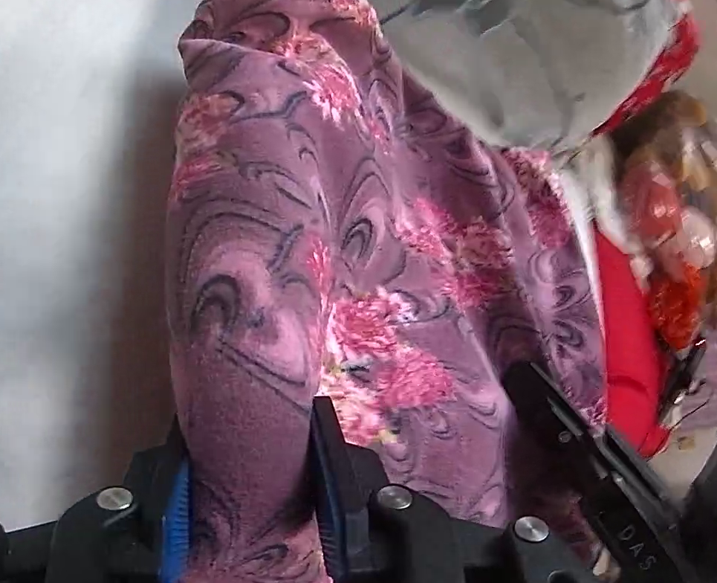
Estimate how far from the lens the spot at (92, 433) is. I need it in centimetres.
~13.2 centimeters
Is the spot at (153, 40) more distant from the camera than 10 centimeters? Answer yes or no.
yes
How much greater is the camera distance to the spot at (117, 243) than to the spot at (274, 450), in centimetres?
~6.1 centimeters
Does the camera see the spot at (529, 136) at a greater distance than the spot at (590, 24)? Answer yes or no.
yes
